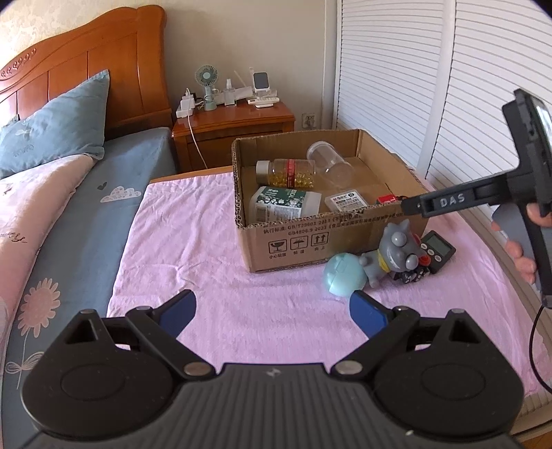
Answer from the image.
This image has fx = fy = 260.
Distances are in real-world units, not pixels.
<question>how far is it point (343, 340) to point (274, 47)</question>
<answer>About 51.0 inches apart.</answer>
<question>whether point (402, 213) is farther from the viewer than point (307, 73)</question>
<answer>No.</answer>
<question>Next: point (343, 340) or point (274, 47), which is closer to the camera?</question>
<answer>Point (343, 340), by the look of it.</answer>
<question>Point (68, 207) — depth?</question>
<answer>Point (68, 207) sits about 22.9 inches away.</answer>
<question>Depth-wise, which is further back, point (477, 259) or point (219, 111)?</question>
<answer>Point (219, 111) is further.</answer>
